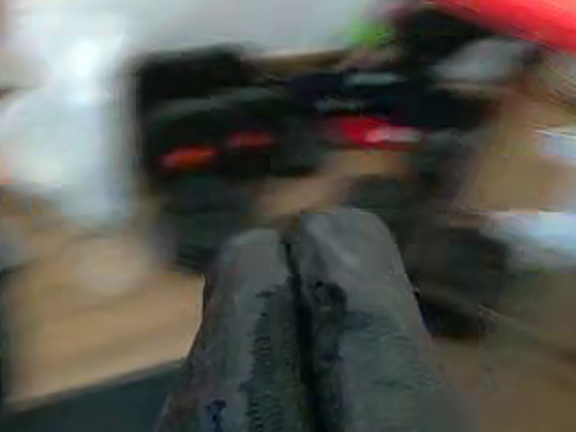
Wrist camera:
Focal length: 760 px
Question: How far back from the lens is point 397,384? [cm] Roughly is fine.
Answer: It's about 7 cm away.

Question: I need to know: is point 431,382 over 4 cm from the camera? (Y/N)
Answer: Y.

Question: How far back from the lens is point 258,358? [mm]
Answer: 74 mm, roughly.

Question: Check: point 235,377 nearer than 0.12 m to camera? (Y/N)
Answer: Y.

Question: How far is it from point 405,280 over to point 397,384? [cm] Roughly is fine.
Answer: Roughly 2 cm in a straight line.

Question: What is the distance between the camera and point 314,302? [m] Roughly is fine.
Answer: 0.08 m or so.

